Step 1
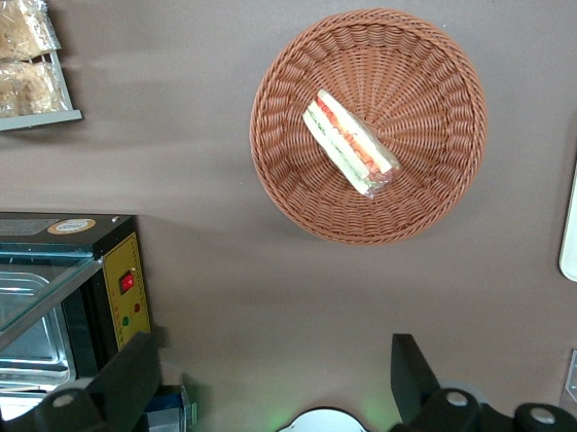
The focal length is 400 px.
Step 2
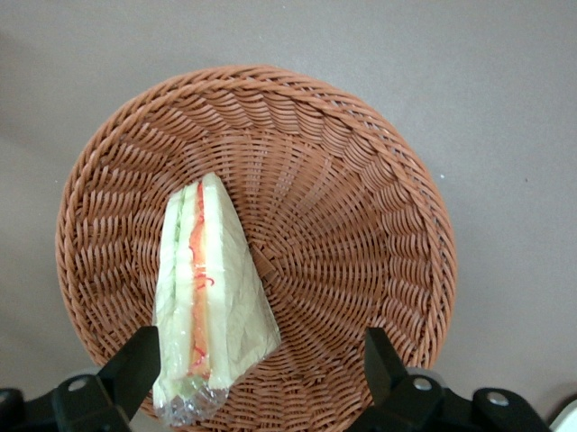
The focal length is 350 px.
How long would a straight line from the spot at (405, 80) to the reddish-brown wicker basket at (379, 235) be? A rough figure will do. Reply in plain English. Taking depth into account, the spot at (405, 80) and the reddish-brown wicker basket at (379, 235) are 12 cm apart.
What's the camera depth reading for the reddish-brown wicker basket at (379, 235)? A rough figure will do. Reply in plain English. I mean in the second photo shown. Along the camera's viewing axis, the reddish-brown wicker basket at (379, 235) is 27 cm out.
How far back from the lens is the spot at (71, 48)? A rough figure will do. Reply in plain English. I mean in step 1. From where the picture was taken, the spot at (71, 48) is about 56 cm away.
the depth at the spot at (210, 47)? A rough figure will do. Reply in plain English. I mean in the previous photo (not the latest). The camera depth at the spot at (210, 47) is 53 cm.
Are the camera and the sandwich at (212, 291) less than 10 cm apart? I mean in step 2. No
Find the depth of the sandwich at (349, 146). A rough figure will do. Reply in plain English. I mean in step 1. The z-distance from the camera to the sandwich at (349, 146) is 46 cm.
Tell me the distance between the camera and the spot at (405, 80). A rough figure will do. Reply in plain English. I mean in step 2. By my estimate, the spot at (405, 80) is 26 cm from the camera.
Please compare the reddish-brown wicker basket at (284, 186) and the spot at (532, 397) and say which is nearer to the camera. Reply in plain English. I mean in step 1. Between the reddish-brown wicker basket at (284, 186) and the spot at (532, 397), the one that comes first in depth is the reddish-brown wicker basket at (284, 186).
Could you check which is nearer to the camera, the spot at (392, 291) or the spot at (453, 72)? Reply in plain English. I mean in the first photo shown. Of the two, the spot at (392, 291) and the spot at (453, 72), the one nearest the camera is the spot at (453, 72).
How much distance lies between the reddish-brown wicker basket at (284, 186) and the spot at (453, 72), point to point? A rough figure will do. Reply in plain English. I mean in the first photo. A straight line from the reddish-brown wicker basket at (284, 186) to the spot at (453, 72) would be 26 cm long.
